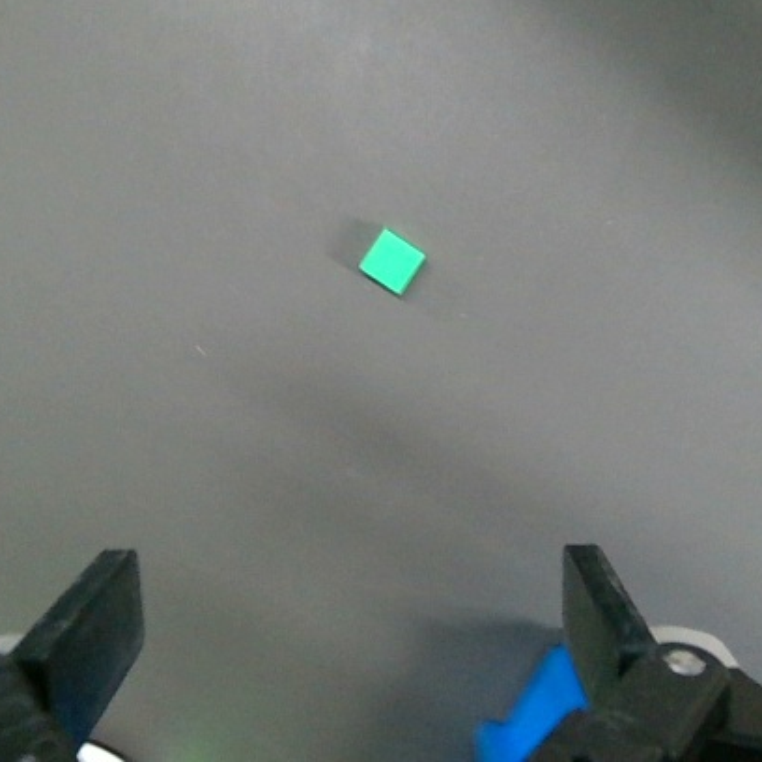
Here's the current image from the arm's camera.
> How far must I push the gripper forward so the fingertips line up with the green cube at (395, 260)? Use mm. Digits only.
415
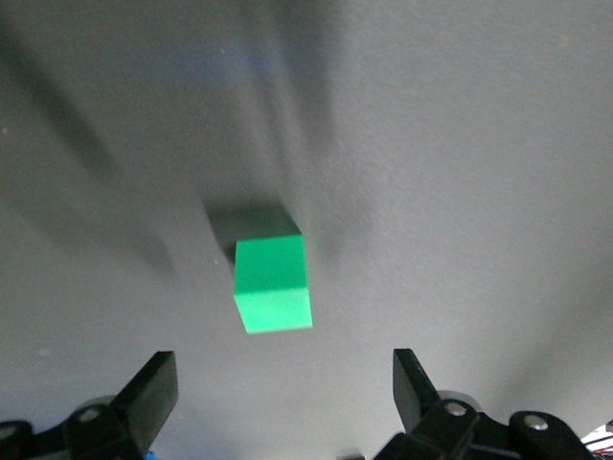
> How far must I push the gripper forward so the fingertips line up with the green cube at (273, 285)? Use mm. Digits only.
14
